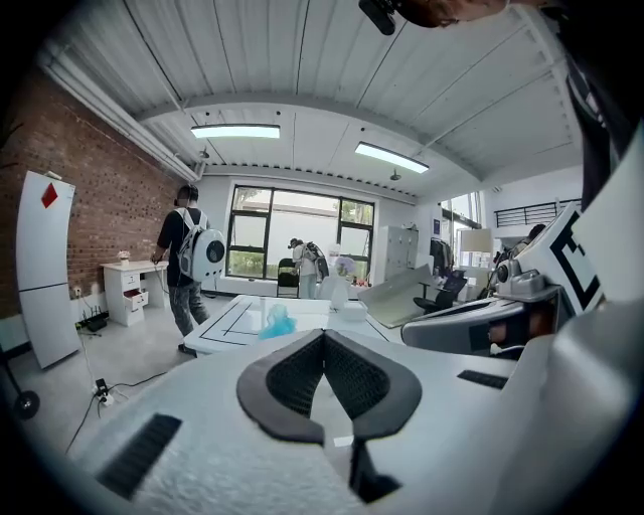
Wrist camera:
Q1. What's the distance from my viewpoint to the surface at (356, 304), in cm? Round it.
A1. 79 centimeters

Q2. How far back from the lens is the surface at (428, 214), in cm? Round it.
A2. 396 centimeters

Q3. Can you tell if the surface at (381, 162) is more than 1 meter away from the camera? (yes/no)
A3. yes

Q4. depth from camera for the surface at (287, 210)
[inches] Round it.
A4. 138 inches

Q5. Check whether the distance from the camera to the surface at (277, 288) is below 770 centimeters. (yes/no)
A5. yes

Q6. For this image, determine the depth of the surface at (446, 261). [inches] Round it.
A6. 136 inches

